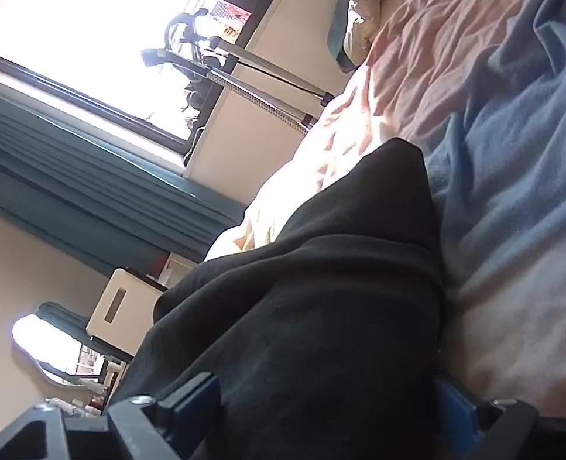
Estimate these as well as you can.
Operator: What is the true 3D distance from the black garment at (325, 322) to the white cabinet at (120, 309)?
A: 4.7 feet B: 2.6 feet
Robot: A
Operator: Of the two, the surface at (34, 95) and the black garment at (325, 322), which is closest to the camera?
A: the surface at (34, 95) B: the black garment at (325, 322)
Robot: B
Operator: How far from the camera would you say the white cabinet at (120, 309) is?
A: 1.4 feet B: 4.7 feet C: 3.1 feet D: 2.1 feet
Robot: B
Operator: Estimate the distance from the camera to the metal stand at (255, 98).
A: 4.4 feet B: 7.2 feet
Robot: A
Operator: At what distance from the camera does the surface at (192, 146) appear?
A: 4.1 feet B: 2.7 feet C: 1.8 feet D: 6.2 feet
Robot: D
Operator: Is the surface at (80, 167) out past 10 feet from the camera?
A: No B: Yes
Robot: A
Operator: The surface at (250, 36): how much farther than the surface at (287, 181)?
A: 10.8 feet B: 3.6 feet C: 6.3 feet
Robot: B
